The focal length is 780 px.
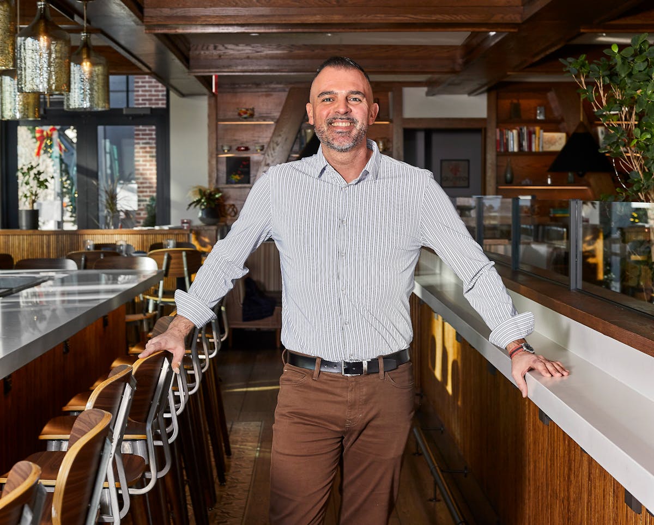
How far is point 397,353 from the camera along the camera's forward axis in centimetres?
224

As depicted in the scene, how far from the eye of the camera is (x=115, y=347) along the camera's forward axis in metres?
4.83

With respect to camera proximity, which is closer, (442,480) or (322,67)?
(322,67)

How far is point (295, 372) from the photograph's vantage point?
7.32ft

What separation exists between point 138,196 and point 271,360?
4851 mm

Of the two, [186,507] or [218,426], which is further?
[218,426]

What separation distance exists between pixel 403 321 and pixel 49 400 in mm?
1960

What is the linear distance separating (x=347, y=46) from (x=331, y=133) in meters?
7.16

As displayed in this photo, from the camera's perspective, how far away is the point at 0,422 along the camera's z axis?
289 cm

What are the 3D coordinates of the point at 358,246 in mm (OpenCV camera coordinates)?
(90, -44, 2201)

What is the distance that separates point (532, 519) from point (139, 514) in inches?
50.5

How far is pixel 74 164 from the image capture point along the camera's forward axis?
11320 millimetres

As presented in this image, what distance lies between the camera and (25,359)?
98.6 inches

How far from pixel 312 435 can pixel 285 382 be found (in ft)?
0.56

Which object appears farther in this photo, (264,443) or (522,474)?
(264,443)

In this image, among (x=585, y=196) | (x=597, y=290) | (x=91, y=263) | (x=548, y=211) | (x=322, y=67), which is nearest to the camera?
(x=322, y=67)

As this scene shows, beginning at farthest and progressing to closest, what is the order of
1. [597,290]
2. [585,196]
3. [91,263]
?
[585,196] → [91,263] → [597,290]

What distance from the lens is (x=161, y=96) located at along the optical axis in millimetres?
11297

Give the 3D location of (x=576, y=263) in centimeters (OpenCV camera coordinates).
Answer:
(91, 0, 282)

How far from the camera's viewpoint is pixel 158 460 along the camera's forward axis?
2.78 metres

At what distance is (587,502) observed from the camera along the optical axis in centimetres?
201

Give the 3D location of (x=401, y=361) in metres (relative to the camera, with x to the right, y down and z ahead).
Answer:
(0.22, 0.29, 2.25)

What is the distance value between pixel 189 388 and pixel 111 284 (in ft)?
3.82
